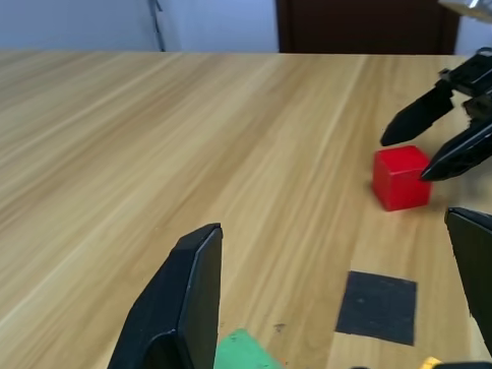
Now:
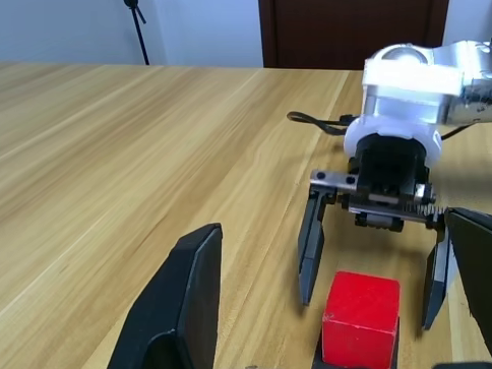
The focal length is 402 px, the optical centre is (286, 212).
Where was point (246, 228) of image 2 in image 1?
[270, 202]
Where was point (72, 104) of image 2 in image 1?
[98, 89]
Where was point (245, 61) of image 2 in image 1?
[260, 49]
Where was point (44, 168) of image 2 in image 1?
[76, 149]
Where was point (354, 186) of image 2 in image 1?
moved
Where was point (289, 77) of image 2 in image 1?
[307, 62]
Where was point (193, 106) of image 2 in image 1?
[214, 90]
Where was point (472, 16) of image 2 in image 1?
hidden
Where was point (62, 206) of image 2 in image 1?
[95, 184]
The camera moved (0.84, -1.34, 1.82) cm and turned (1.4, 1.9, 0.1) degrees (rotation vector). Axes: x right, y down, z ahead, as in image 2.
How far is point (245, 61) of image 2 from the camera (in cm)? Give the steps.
In image 1: (260, 49)
Lens distortion: small
Without the rotation = (260, 49) rotated by (-1.4, -1.9, -0.1) degrees = (247, 60)
Shift in x = 247 - 245 = 2 px, too small to triangulate
Depth ≈ 210.6 cm
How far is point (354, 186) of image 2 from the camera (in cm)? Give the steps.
In image 1: it moved, so can't triangulate
Depth ≈ 26.7 cm
